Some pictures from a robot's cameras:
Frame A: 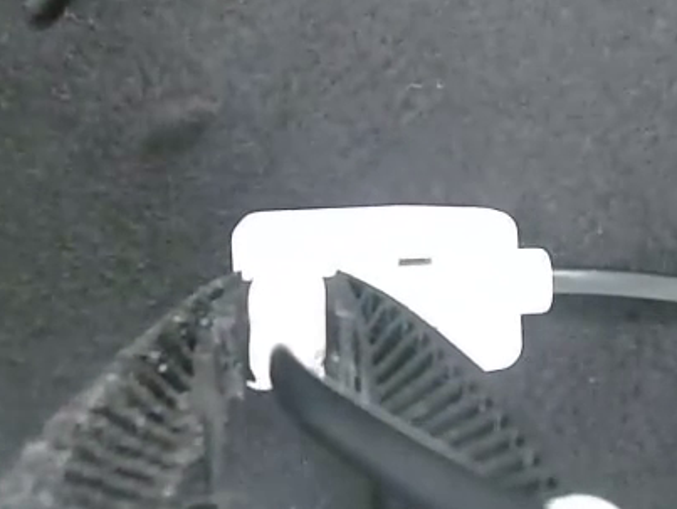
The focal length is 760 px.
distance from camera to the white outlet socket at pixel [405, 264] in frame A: 13.2 centimetres
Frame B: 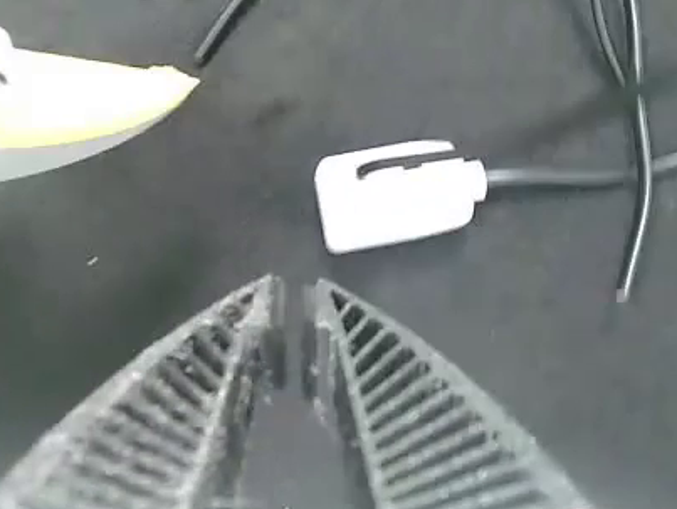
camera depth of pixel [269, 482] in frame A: 14.8 centimetres
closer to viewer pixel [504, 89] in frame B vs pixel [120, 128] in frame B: pixel [120, 128] in frame B
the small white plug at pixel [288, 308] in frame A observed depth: 12.5 centimetres
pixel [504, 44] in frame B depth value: 27.3 centimetres
